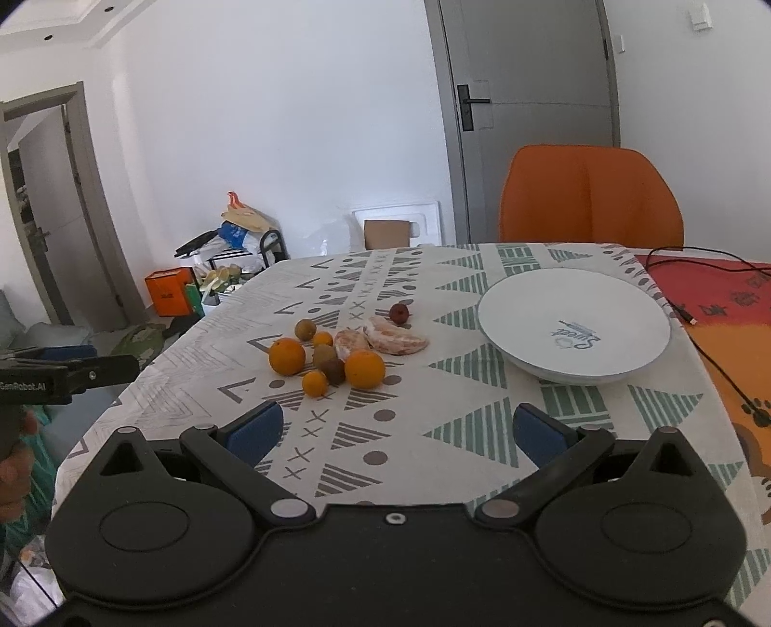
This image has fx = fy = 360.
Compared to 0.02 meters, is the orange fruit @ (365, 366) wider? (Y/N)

Y.

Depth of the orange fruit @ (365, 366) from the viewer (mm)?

329 millimeters.

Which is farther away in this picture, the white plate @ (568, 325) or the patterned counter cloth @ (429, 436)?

The white plate.

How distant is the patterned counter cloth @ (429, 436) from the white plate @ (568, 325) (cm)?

20.7 centimeters.

